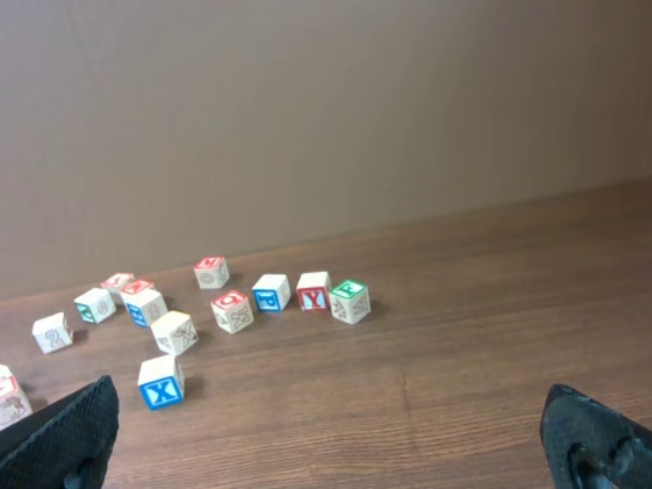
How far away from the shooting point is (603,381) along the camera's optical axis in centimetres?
31.9

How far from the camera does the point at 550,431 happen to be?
0.09m

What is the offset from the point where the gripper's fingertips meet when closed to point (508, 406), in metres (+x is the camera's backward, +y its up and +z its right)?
(-0.220, -0.082, 0.131)

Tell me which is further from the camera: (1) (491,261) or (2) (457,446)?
(1) (491,261)

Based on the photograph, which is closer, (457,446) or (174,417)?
(457,446)

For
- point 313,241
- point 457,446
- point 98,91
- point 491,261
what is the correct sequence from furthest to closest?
point 313,241 → point 98,91 → point 491,261 → point 457,446

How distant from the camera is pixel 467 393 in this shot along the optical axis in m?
0.33

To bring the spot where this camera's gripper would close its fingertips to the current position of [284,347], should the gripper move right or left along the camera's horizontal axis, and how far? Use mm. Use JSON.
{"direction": "left", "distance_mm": 40}

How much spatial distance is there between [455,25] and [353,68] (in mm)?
133

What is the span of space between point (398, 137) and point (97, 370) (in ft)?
1.46

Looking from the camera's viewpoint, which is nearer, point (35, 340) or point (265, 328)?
point (265, 328)

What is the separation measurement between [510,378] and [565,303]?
11.8 cm

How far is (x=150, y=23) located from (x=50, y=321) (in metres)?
0.36

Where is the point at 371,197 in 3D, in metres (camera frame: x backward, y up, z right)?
(-0.616, 0.065, 0.064)

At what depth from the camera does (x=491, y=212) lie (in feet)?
2.01

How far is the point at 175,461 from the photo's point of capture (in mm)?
324

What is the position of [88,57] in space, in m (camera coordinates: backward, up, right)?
(-0.519, 0.221, -0.280)

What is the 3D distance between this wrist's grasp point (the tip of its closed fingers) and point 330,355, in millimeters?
314

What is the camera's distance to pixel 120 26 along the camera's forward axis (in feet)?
1.66

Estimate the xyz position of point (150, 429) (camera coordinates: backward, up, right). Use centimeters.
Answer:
(-35.6, -15.0, -14.2)

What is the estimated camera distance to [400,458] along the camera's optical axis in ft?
0.96

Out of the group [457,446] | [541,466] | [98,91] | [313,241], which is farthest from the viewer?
[313,241]

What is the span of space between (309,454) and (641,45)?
0.63m

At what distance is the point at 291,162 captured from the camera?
23.10 inches

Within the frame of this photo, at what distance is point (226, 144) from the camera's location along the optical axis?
57.2 centimetres

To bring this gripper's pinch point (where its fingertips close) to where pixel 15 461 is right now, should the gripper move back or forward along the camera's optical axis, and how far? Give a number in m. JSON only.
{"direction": "back", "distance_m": 0.029}

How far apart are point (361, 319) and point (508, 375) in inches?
5.84
